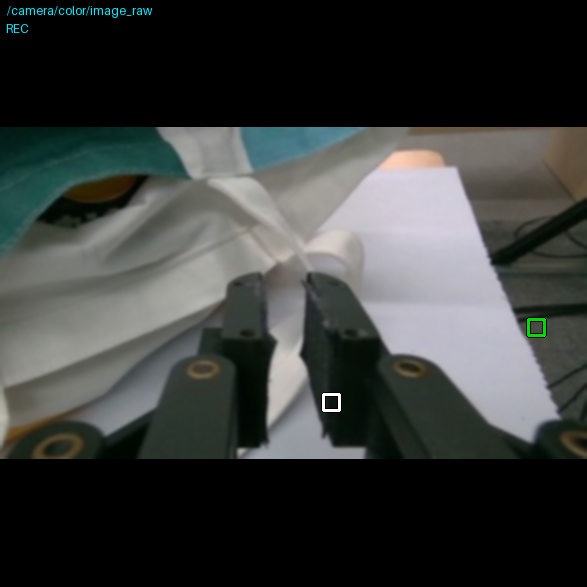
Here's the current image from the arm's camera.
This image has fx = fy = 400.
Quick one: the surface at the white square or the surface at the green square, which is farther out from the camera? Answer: Comparing the surface at the green square with the surface at the white square, the object at greater depth is the surface at the green square.
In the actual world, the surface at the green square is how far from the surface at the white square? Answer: In the real scene, the surface at the green square and the surface at the white square are separated by 126.4 cm, point to point.
